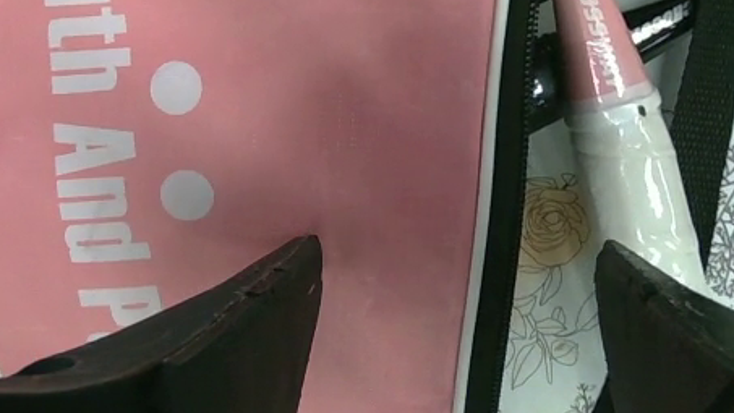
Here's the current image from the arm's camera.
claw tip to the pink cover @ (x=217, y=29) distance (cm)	7.4
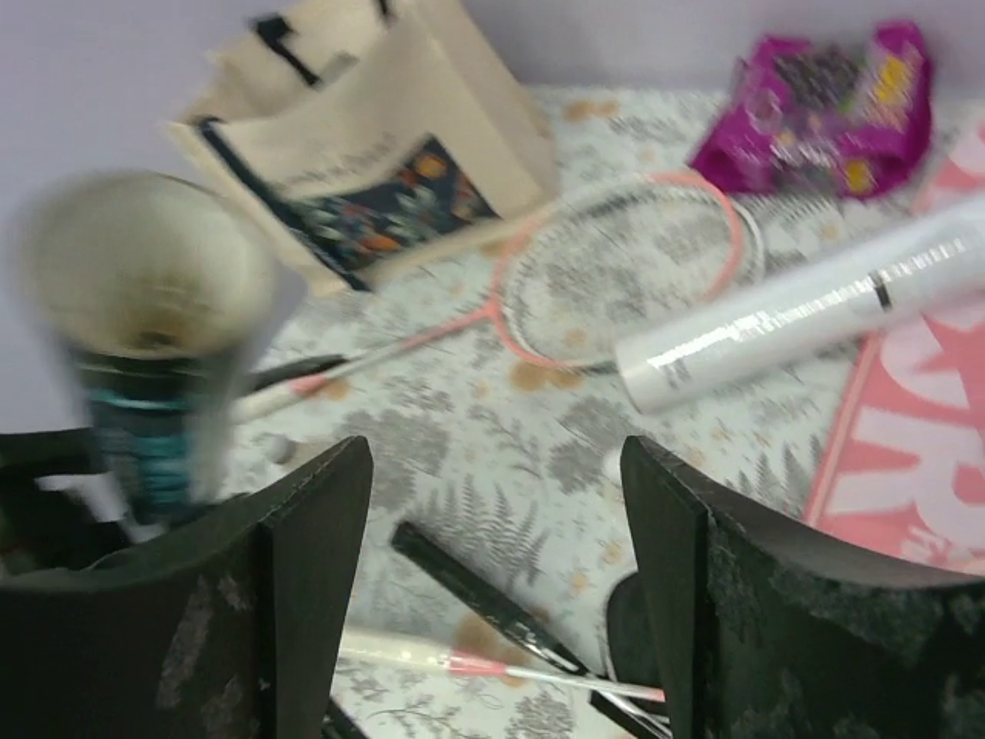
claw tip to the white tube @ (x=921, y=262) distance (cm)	38.2
